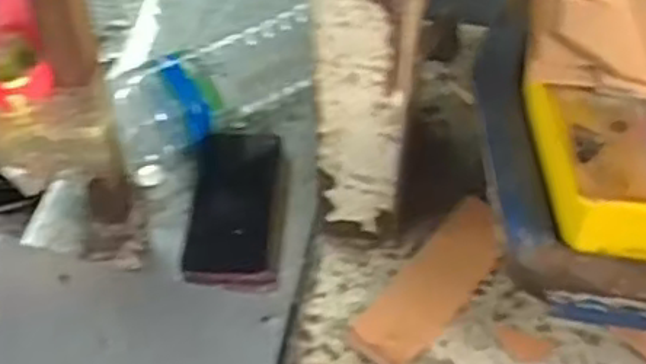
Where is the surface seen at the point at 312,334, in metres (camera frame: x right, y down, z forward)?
(-0.008, 0.117, 0.653)

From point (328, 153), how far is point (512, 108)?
0.14 metres

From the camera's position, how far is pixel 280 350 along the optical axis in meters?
0.65

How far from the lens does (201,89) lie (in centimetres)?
75.4

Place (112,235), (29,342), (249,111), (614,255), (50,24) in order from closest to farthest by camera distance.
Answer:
1. (614,255)
2. (50,24)
3. (29,342)
4. (112,235)
5. (249,111)

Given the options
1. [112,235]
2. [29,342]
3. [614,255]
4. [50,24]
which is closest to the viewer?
[614,255]

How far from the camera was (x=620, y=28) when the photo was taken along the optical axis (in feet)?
1.87

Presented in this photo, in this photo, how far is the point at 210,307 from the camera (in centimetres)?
68.3

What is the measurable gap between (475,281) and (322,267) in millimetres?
126

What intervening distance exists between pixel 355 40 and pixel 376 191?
147 millimetres

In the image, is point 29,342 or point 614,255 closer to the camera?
point 614,255

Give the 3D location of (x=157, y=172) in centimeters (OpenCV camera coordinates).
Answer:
(-15.4, -0.9, 79.4)

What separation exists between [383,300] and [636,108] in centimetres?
24.7

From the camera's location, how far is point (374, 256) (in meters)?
0.70

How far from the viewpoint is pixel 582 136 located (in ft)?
1.73

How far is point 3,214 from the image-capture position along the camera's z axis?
0.79 m

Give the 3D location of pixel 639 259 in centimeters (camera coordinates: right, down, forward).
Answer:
(19.6, 4.8, 51.6)

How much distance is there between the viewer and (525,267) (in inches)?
20.33

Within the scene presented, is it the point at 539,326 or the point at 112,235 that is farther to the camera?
the point at 112,235

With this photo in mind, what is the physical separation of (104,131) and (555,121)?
33.8 cm

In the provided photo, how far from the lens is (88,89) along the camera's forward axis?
0.62 m

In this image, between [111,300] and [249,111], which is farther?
[249,111]

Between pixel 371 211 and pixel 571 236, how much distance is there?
197 mm
